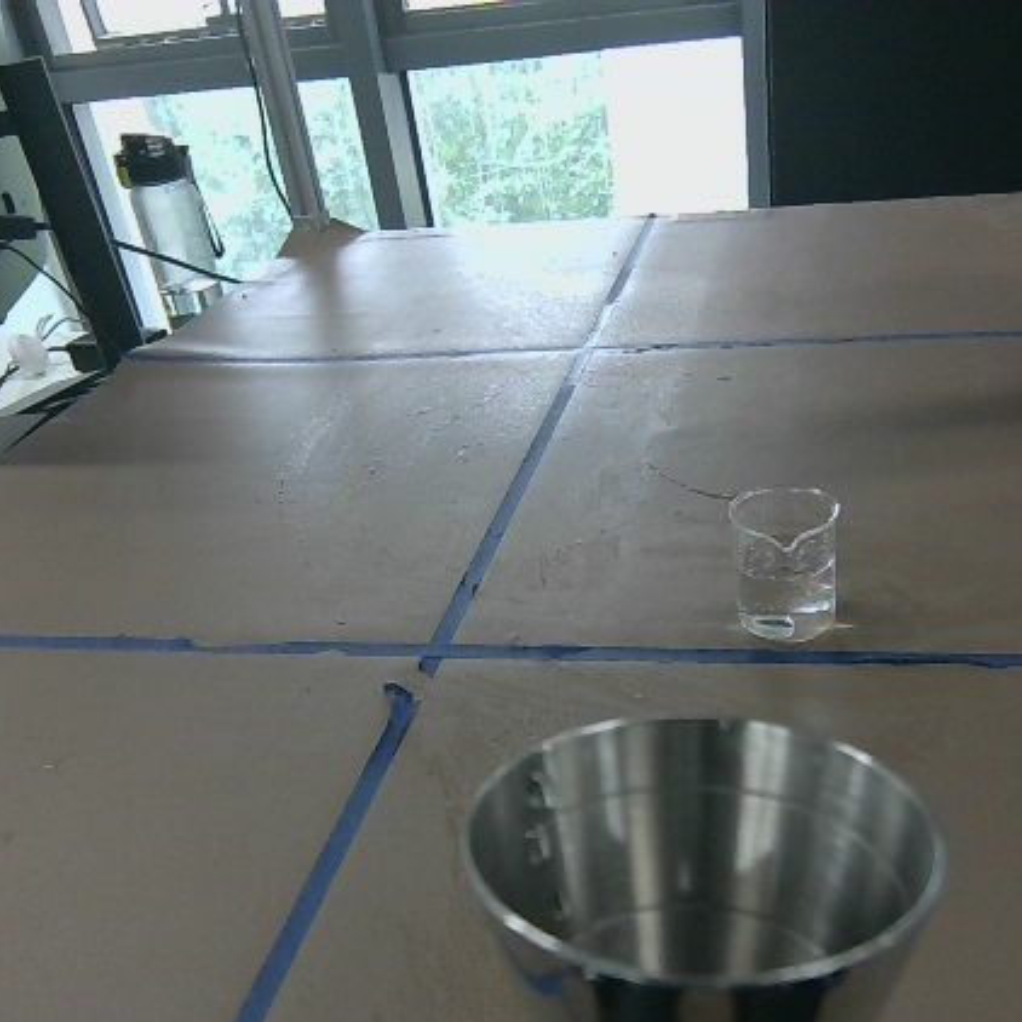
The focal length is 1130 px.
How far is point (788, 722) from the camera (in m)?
0.472
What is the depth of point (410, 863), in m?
0.425
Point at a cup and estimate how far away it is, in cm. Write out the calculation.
Position in the image: (771, 606)
Endpoints: (737, 564), (834, 564)
Span in pixels = 834 - 737 = 97 px
Actual span ≈ 4.4 cm
Depth = focal length · actual span / span in pixels = 1130 · 4.4 / 97 = 51.3 cm
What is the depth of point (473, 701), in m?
0.508
